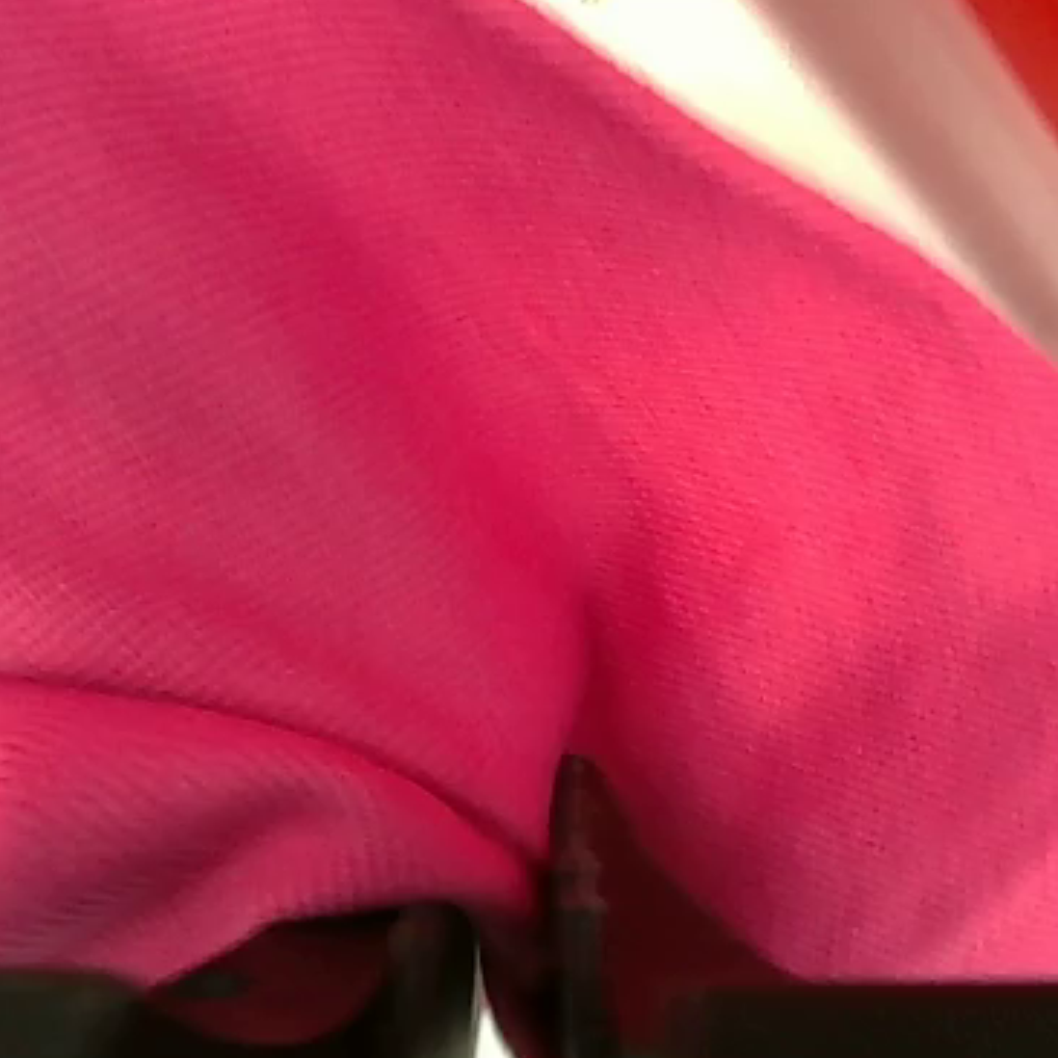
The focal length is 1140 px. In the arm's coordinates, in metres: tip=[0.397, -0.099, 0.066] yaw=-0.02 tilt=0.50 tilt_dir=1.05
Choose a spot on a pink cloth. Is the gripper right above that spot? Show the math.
Pink cloth: at (241, 409)
Spot straight below the gripper: (525, 782)
Offset right in the image ~ -0.031 m
Offset up in the image ~ 0.048 m
Image right, in the arm's axes = (cos(yaw), sin(yaw)) = (cos(-0.02), sin(-0.02)) = (1.000, -0.020)
Image up, in the arm's axes = (-sin(yaw), cos(yaw)) = (0.020, 1.000)
Move = offset right * image right + offset up * image up = -0.031 * (1.000, -0.020) + 0.048 * (0.020, 1.000) = (-0.030, 0.049) m
New position = tip + move = (0.397, -0.099) + (-0.030, 0.049) = (0.367, -0.050) m
Distance to move = sqrt((-0.030)**2 + 0.049**2) = 0.057 m
Lined up (within 0.02 m)? 0.057 >= 0.02, so no
